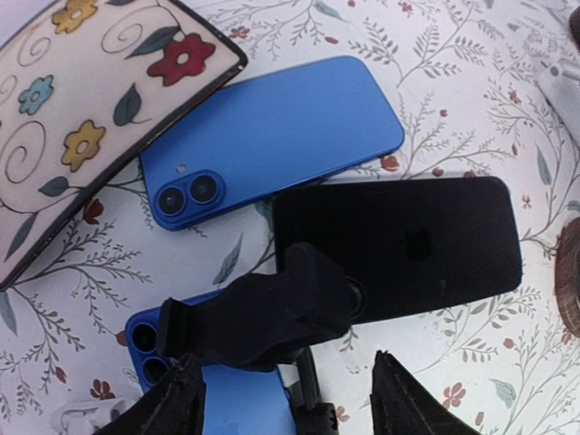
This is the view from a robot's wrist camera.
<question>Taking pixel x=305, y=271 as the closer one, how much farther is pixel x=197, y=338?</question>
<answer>Approximately 25 millimetres.</answer>
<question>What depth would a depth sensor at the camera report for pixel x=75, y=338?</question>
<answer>Approximately 139 millimetres.</answer>
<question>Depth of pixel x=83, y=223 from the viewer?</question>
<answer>Approximately 155 millimetres.</answer>
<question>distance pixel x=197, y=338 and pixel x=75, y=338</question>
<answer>Approximately 92 millimetres.</answer>
